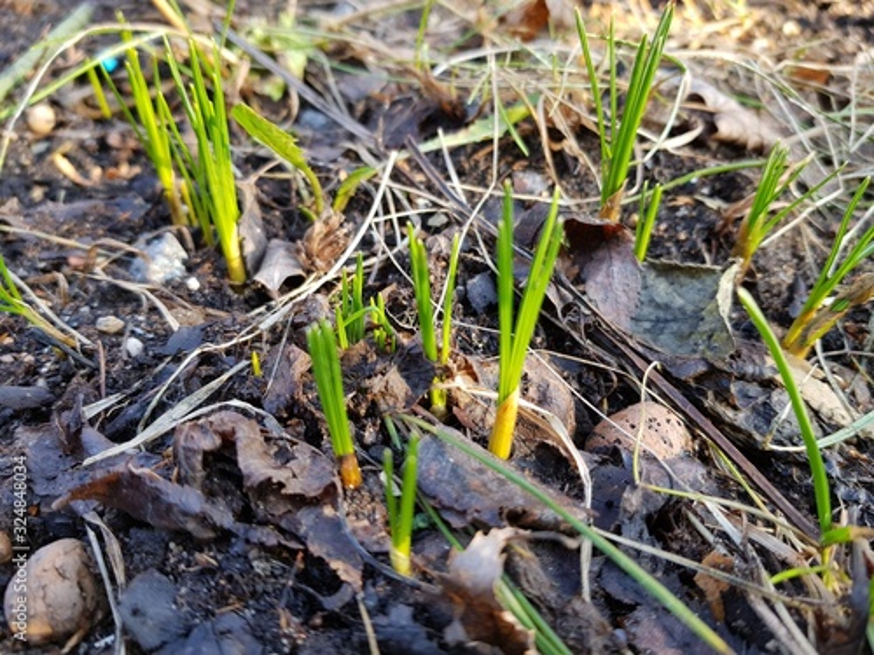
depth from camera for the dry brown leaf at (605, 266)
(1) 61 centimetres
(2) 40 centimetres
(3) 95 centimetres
(2)

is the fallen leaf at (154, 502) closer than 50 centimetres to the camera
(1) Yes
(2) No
(1)

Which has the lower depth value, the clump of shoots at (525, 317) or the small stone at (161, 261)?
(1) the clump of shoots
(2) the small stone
(1)

